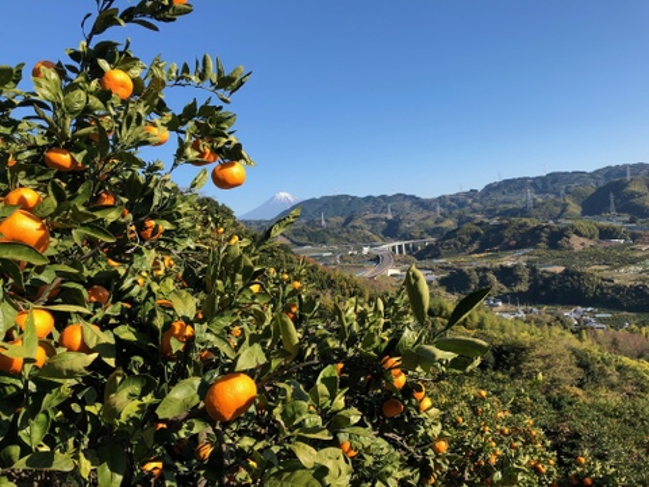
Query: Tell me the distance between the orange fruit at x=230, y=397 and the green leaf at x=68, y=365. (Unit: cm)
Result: 18.5 centimetres
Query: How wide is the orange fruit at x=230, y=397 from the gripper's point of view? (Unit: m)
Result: 0.066 metres
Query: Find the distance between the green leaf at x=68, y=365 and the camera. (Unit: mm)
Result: 625 millimetres
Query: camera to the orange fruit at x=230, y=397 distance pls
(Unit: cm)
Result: 65.6 centimetres
